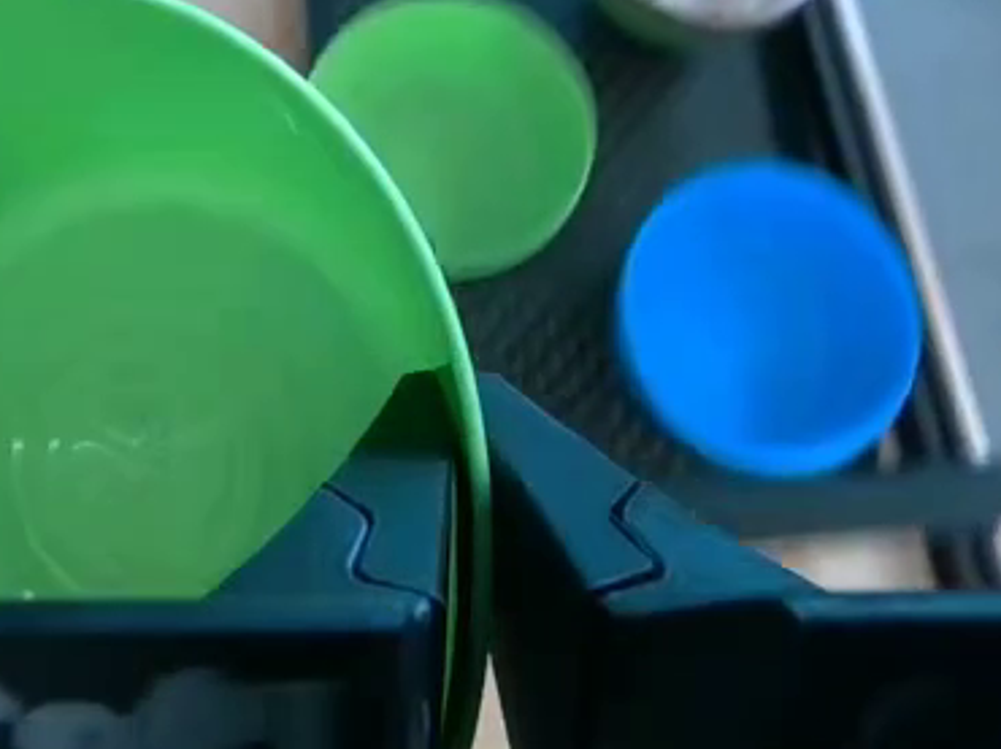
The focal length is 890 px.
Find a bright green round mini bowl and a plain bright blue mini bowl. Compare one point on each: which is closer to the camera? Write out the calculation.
Bright green round mini bowl: pixel (4, 312), depth ≈ 14.3 cm
Plain bright blue mini bowl: pixel (766, 317), depth ≈ 38.2 cm
Depths: 14.3 < 38.2
Closer to the camera: bright green round mini bowl
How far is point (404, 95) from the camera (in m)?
0.398
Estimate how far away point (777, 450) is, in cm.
32.7
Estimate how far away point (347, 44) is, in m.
0.363
